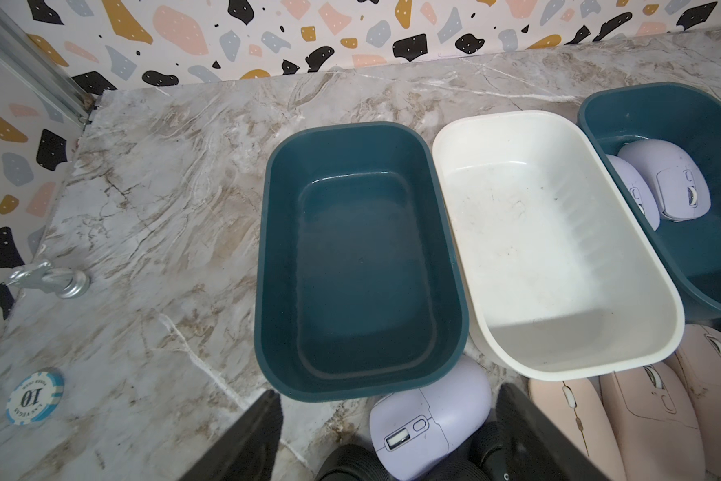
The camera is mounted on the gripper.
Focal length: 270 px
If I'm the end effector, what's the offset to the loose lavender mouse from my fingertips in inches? right 1.2; down 4.5; forward 2.7
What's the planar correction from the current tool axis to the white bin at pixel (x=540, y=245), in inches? right 6.8; down 1.9
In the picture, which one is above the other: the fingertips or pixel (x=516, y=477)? the fingertips
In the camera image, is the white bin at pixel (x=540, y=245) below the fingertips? no
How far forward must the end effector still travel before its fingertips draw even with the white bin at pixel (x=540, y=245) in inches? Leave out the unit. 8.1
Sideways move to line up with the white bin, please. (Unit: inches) right 6.8
